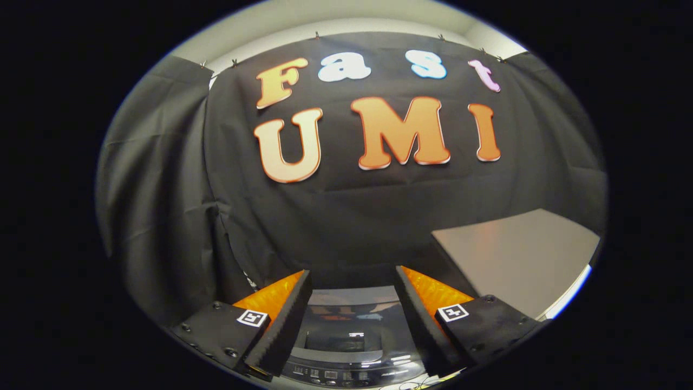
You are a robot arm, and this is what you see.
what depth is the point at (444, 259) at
0.273 m

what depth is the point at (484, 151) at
0.557 m

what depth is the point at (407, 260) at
0.697 m

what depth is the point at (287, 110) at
0.620 m

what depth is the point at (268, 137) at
0.651 m

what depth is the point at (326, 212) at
0.687 m

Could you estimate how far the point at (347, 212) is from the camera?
0.680 m

